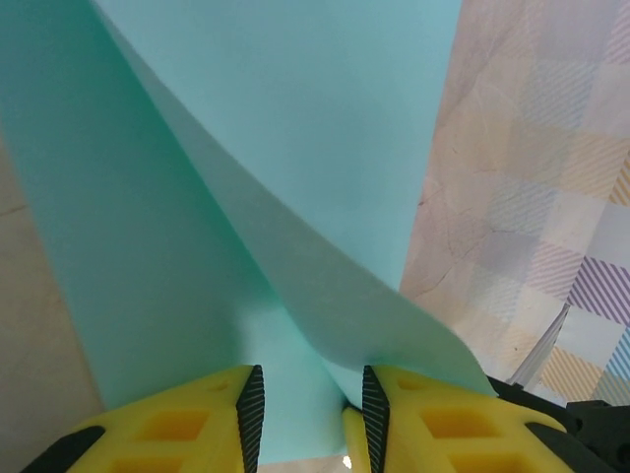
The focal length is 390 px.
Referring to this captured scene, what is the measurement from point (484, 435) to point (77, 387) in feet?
0.230

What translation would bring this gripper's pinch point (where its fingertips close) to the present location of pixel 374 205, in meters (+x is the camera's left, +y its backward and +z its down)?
(-0.018, -0.021, -0.045)

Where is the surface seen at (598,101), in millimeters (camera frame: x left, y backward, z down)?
(-199, -263, -94)

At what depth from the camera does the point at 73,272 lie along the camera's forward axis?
60 mm

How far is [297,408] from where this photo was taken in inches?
4.84

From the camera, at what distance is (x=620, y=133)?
377 mm

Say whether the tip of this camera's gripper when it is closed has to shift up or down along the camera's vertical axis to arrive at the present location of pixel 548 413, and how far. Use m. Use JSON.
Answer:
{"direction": "down", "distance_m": 0.024}

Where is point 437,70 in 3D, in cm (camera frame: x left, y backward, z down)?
(-3.7, -11.2, -4.9)

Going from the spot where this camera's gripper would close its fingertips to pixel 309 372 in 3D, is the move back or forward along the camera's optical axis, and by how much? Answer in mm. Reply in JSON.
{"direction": "forward", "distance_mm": 28}

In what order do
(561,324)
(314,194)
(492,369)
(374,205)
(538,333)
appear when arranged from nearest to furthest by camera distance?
(314,194) → (374,205) → (492,369) → (538,333) → (561,324)

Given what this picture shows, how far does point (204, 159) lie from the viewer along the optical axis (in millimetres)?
68

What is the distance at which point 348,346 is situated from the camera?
9.0 centimetres

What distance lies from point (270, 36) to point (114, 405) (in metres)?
0.076

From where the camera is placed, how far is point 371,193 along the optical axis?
0.110 metres

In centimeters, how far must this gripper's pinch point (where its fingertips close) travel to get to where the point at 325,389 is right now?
4.2

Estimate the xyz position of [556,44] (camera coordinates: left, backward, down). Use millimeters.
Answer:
(-111, -171, -86)

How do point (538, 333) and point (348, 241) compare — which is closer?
point (348, 241)

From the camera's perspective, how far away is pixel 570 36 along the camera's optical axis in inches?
7.09

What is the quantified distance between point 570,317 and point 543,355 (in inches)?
3.90

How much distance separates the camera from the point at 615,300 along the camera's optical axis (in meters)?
0.576

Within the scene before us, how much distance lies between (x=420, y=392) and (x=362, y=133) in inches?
2.43

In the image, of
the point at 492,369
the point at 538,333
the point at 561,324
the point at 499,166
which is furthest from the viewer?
the point at 561,324

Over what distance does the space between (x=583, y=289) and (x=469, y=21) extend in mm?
638

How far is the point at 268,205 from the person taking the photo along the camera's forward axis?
73 millimetres

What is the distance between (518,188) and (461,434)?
0.172 metres

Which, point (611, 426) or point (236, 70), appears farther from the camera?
point (611, 426)
